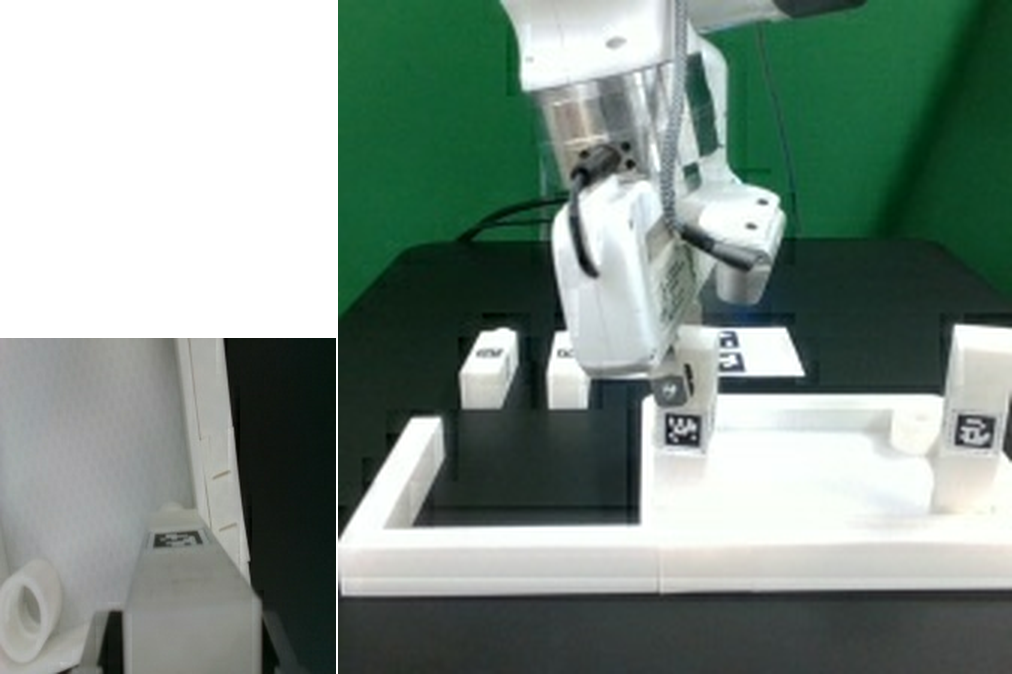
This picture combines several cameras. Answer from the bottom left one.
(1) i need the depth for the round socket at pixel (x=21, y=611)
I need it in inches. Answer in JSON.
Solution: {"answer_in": 6.7}
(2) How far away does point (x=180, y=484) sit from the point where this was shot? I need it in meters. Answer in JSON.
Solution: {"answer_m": 0.172}
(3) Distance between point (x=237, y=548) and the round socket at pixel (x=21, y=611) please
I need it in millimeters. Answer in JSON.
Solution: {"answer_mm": 154}
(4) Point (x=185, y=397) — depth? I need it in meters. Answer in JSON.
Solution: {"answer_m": 0.144}
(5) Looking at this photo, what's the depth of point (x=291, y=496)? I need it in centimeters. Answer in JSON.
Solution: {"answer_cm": 17.3}
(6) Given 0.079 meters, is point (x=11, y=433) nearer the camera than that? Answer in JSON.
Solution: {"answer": false}
